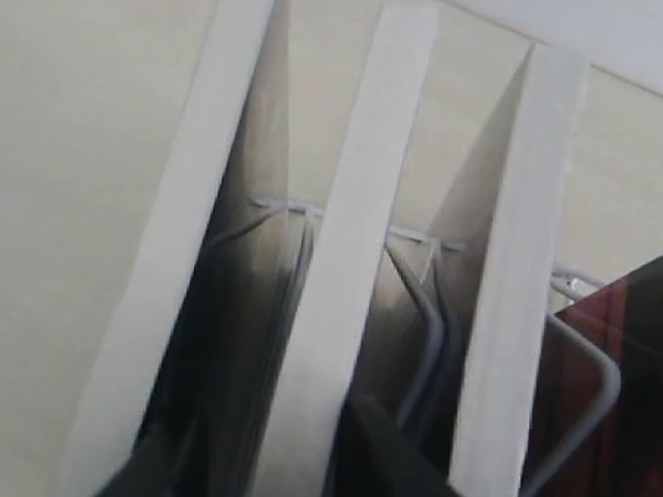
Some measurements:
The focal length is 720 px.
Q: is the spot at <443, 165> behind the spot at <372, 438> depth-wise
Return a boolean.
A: True
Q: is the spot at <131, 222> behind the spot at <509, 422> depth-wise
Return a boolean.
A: True
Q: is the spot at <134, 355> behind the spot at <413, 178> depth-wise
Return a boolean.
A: False
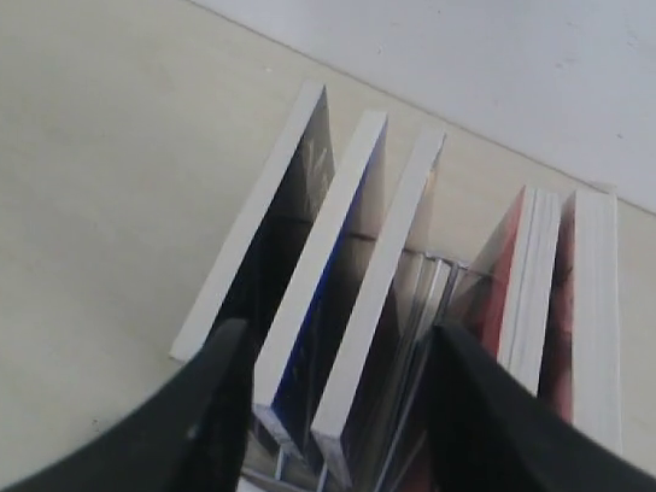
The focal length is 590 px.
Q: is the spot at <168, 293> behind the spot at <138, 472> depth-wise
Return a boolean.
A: True
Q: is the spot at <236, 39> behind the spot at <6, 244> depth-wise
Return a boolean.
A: True
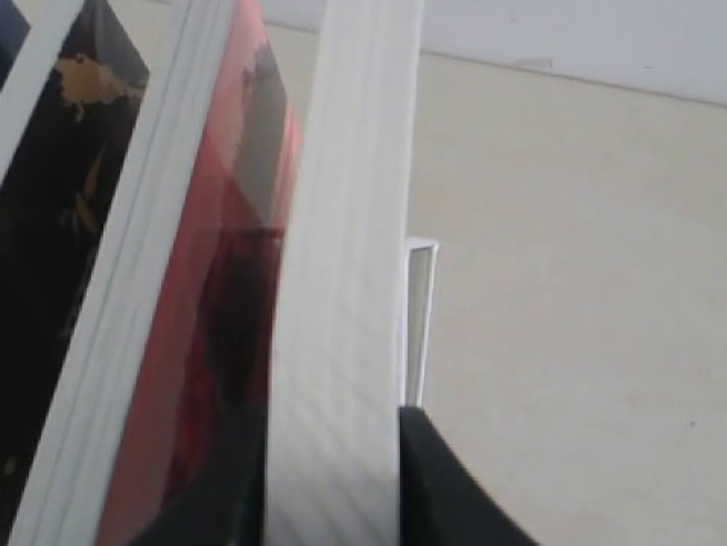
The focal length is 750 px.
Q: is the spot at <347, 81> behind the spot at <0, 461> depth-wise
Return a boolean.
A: False
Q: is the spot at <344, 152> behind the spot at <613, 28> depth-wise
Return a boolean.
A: False
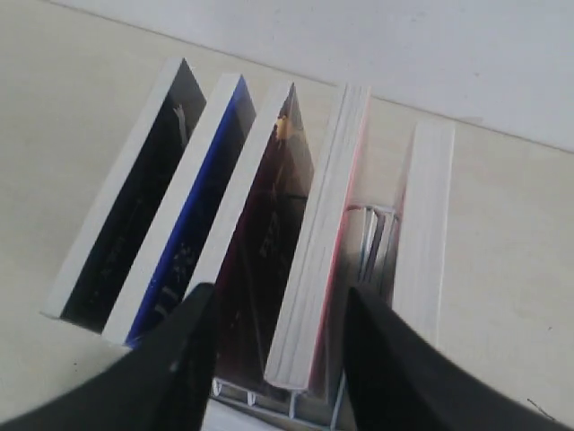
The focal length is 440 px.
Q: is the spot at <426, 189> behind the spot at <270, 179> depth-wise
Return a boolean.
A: False
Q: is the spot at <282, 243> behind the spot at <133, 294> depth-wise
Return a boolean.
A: True
